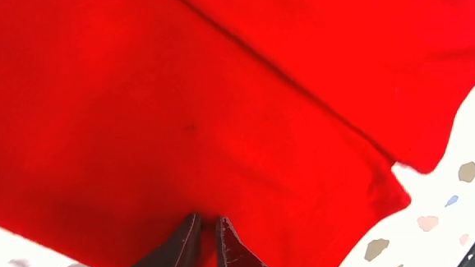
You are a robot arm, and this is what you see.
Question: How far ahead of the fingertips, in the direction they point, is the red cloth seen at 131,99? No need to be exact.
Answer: ~1 inch

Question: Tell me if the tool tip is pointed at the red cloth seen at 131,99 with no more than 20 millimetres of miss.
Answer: no

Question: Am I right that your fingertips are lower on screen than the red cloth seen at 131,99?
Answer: yes

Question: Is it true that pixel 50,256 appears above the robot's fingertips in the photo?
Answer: no

